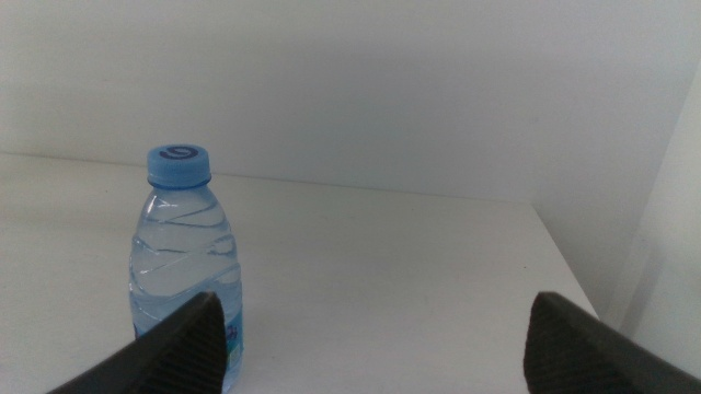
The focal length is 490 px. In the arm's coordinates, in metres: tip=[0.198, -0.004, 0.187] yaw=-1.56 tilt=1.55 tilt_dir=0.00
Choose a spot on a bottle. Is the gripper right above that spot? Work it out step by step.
Bottle: pixel (183, 263)
Spot straight below the gripper: below the image
Offset right in the image ≈ -0.093 m
Offset up in the image ≈ 0.143 m
Image right, in the arm's axes = (cos(yaw), sin(yaw)) = (cos(-1.56), sin(-1.56)) = (0.011, -1.000)
Image up, in the arm's axes = (-sin(yaw), cos(yaw)) = (1.000, 0.011)
Move = offset right · image right + offset up · image up = -0.093 · (0.011, -1.000) + 0.143 · (1.000, 0.011) = (0.142, 0.095) m
Goal = tip + move = (0.198, -0.004) + (0.142, 0.095) = (0.340, 0.091) m
Distance to move = √(0.142² + 0.095²) = 0.171 m
Lined up (within 0.02 m)? 0.171 ≥ 0.02, so no
